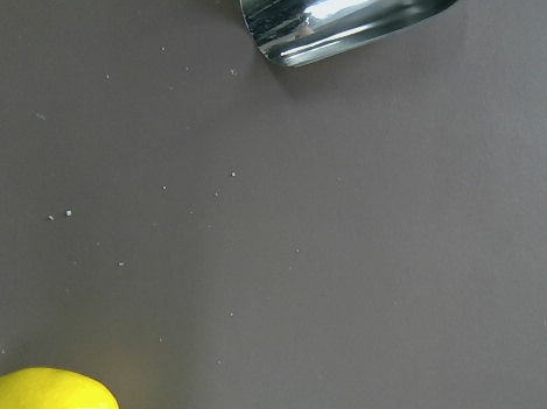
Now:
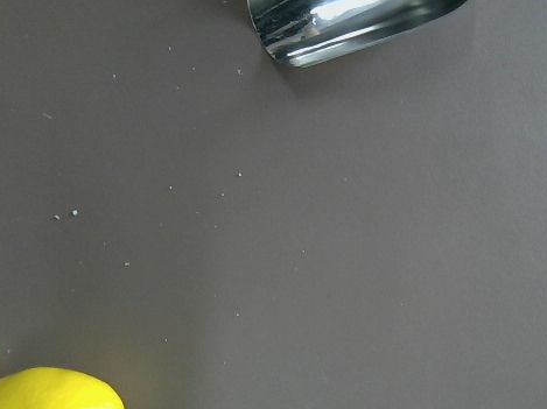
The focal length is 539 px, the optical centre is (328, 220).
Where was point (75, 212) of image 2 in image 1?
[69, 213]
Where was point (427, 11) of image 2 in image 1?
[419, 10]
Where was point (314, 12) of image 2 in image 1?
[307, 11]
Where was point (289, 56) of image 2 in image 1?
[283, 55]
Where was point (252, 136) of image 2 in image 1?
[245, 136]
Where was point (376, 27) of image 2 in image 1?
[368, 26]
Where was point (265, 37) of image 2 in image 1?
[258, 37]
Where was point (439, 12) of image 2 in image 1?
[430, 11]
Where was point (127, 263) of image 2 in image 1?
[121, 263]
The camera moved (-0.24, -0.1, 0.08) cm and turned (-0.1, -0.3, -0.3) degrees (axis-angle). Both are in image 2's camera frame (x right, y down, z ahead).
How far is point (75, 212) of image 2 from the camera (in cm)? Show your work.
Match in image 1: (69, 213)
Lens distortion: small
Corrected for the turn = (69, 213) rotated by (0.1, 0.3, 0.3) degrees = (73, 211)
Shift in x = 73 - 75 = -2 px, too small to triangulate
Depth by eye ≈ 33.2 cm
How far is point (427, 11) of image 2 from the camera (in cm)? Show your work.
Match in image 1: (419, 10)
Lens distortion: small
Corrected for the turn = (419, 10) rotated by (0.1, 0.3, 0.3) degrees = (423, 9)
Shift in x = 423 - 427 = -4 px, too small to triangulate
Depth by eye ≈ 30.6 cm
